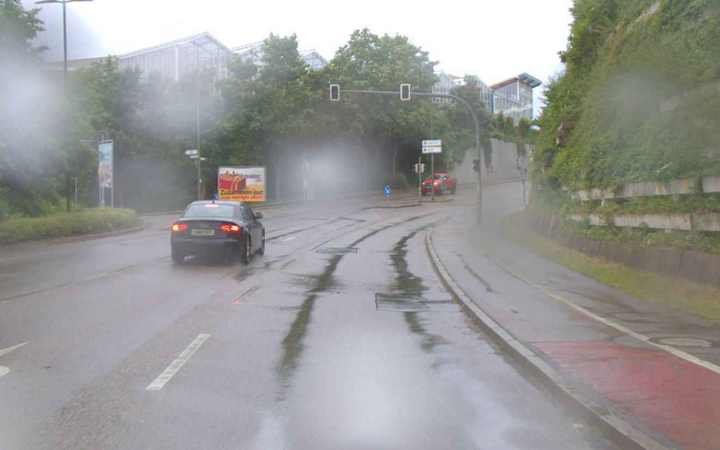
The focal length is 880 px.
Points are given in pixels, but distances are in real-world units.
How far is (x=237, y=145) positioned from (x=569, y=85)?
126 ft

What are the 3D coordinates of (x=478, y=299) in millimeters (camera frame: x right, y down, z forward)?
(1704, 1014, 12815)

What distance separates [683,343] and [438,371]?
2705 mm

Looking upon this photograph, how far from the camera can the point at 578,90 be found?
32.3m

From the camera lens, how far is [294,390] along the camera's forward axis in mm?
7110

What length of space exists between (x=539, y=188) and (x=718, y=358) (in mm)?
28160

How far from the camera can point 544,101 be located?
37.5 meters

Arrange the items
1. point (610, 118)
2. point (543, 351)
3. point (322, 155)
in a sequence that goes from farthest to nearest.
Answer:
point (322, 155) → point (610, 118) → point (543, 351)

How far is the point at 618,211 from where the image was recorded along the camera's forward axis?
18879 millimetres

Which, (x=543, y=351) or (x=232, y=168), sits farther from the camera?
(x=232, y=168)

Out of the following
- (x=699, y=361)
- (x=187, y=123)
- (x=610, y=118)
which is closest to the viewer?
(x=699, y=361)

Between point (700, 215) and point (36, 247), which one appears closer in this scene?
point (700, 215)

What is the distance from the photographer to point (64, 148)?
3042 centimetres

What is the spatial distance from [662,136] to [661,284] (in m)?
4.18

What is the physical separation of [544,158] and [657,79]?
1594 centimetres

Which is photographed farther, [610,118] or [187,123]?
[187,123]

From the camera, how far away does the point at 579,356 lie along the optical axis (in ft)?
27.1

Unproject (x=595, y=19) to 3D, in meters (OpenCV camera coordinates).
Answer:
(9.17, -7.63, 34.52)

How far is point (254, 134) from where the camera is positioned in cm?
6865

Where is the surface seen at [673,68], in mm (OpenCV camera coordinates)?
(6243, -2970, 17708)

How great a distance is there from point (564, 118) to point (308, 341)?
26.7 m

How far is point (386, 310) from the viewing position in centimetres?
1245

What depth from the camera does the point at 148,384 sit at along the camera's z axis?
23.5ft
